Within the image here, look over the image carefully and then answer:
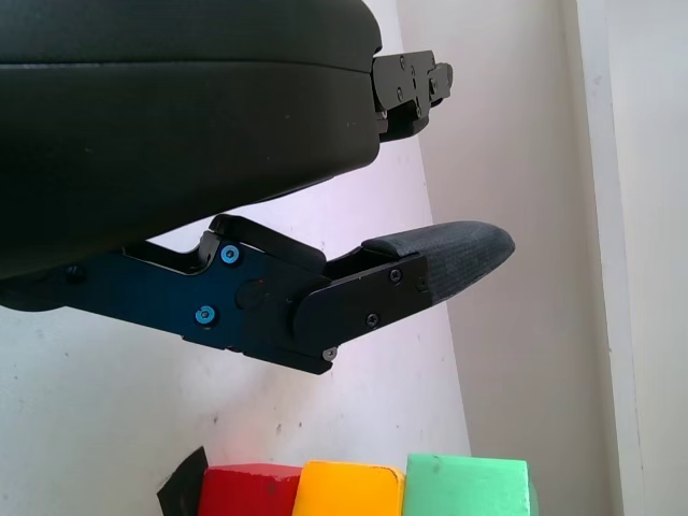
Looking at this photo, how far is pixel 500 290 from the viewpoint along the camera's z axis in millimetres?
517

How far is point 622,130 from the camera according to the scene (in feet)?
1.39

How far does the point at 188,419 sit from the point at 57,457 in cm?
5.2

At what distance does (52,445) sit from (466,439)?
587 millimetres

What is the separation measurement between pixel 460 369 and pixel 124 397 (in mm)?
501

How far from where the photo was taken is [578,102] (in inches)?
15.53

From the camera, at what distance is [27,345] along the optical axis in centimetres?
12.7

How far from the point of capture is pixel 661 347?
50.5 cm

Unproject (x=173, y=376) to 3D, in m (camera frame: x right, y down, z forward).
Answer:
(-0.070, 0.051, 0.173)

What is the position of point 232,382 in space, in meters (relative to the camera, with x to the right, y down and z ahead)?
(-0.053, 0.062, 0.203)

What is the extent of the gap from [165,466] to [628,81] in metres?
0.49

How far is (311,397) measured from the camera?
0.867 feet

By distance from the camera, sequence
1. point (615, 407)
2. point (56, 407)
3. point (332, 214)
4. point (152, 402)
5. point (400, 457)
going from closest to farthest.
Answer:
point (56, 407), point (152, 402), point (332, 214), point (400, 457), point (615, 407)

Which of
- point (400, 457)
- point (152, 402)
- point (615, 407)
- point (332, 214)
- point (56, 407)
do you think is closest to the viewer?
point (56, 407)

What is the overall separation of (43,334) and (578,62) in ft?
1.43

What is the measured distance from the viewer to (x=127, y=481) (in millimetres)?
152

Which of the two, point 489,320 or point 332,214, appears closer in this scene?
point 332,214

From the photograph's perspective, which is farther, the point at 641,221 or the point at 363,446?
the point at 641,221

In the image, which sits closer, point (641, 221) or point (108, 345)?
point (108, 345)

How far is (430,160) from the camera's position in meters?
0.48

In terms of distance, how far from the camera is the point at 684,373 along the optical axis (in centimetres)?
51.1

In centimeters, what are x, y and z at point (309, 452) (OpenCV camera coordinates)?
(-2.1, 12.1, 25.7)

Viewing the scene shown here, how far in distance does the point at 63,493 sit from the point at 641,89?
0.53 m
